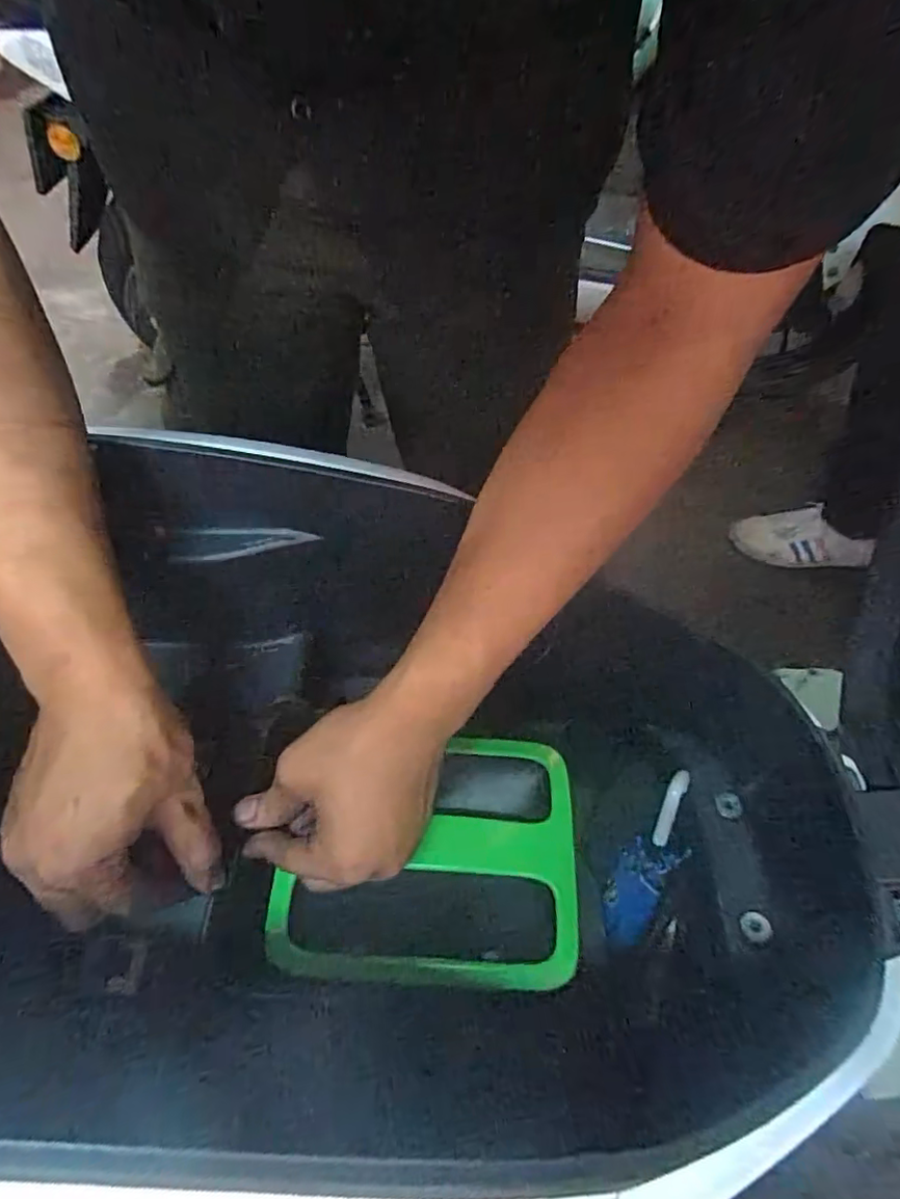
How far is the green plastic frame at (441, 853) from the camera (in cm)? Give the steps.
Opposite edges: (271, 881), (577, 879)
Real size ≈ 18.8 cm
Size in the image = √((577 - 271)² + (881 - 879)²) = 306 px
Focal length ≈ 590 px
Depth = focal length × real size / size in the image = 590 × 18.8 / 306 = 36.2 cm
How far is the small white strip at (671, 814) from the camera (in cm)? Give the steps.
Opposite edges: (684, 770), (657, 847)
Real size ≈ 6.1 cm
Size in the image = √((684 - 657)² + (847 - 770)²) = 82 px
Depth = focal length × real size / size in the image = 590 × 6.1 / 82 = 43.9 cm
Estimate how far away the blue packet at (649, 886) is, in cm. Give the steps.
Opposite edges: (670, 843), (615, 948)
Real size ≈ 8.8 cm
Size in the image = √((670 - 615)² + (948 - 843)²) = 119 px
Depth = focal length × real size / size in the image = 590 × 8.8 / 119 = 43.6 cm
